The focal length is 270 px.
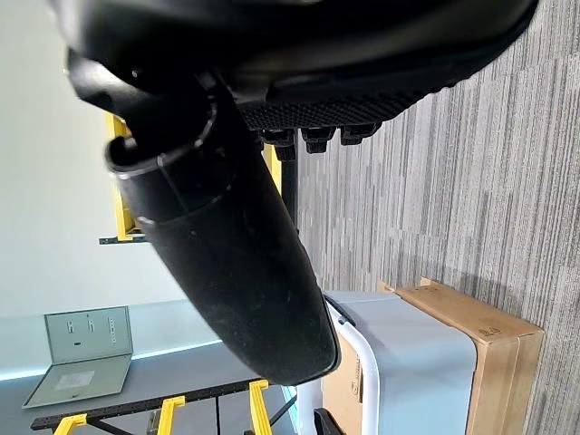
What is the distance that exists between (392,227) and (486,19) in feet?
3.78

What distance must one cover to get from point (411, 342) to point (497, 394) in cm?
20.7

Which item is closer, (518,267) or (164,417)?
(518,267)

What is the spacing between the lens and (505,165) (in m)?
0.69

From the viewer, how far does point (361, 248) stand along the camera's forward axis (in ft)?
4.50

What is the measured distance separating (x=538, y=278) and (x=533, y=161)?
0.27m

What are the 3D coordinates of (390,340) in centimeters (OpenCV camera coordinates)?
(21.4, 24.1, 58.2)

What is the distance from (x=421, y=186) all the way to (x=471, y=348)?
22.00 inches

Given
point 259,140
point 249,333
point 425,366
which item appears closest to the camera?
point 249,333

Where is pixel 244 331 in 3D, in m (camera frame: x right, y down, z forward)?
(-0.013, 0.029, 0.076)

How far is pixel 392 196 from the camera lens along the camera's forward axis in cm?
111.9

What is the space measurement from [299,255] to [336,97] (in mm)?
42

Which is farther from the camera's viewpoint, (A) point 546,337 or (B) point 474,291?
(B) point 474,291

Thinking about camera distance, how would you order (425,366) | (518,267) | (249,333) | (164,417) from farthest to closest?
(164,417), (518,267), (425,366), (249,333)

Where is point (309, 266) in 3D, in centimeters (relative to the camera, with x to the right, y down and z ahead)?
(0.6, 1.2, 8.4)

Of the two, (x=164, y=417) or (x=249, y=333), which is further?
(x=164, y=417)

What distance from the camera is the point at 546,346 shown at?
0.61 m

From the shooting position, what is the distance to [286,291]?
0.246 feet

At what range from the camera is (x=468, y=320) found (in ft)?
2.19

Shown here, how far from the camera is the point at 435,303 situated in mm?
756

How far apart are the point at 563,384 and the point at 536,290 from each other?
0.20m

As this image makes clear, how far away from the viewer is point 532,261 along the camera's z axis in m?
0.64

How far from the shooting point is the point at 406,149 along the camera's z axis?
1.03m
